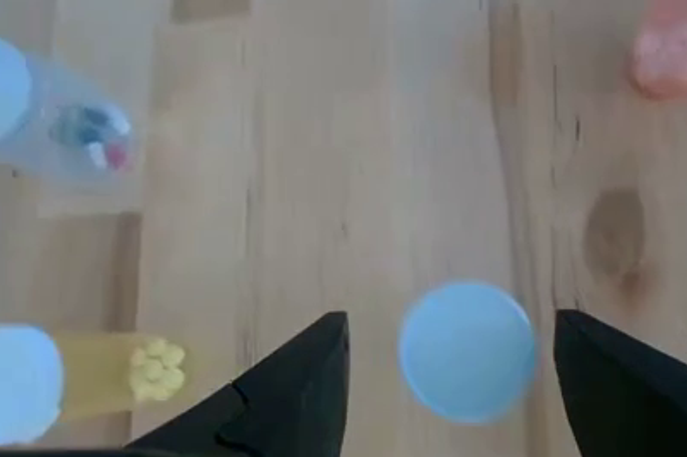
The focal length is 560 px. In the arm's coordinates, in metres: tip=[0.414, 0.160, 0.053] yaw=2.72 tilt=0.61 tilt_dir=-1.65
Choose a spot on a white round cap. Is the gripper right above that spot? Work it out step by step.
White round cap: at (468, 334)
Going straight down, the gripper lands at: (463, 333)
Error right in the image ≈ 0.001 m
Error up in the image ≈ -0.001 m
Image right, in the arm's axes = (cos(yaw), sin(yaw)) = (cos(2.72), sin(2.72)) = (-0.912, 0.409)
Image up, in the arm's axes = (-sin(yaw), cos(yaw)) = (-0.409, -0.912)
Move = error right × image right + error up × image up = 0.001 × (-0.912, 0.409) + (-0.001) × (-0.409, -0.912) = (-0.001, 0.001) m
Target = tip + move = (0.414, 0.160) + (-0.001, 0.001) = (0.413, 0.161) m
Length of the move = √((-0.001)² + 0.001²) = 0.001 m
Lined up (within 0.02 m)? 0.001 < 0.02, so yes
